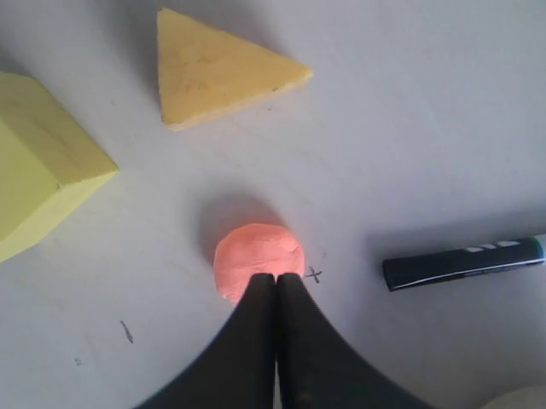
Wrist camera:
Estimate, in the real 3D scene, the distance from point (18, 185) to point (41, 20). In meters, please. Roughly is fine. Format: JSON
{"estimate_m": 0.10}
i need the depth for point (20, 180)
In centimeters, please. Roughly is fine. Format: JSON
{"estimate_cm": 16}
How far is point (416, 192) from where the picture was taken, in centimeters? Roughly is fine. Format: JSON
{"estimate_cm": 22}
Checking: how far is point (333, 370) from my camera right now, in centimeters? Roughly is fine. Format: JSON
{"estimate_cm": 7}
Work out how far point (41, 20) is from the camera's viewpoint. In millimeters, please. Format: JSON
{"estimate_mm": 212}
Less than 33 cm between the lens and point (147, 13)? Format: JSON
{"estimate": true}
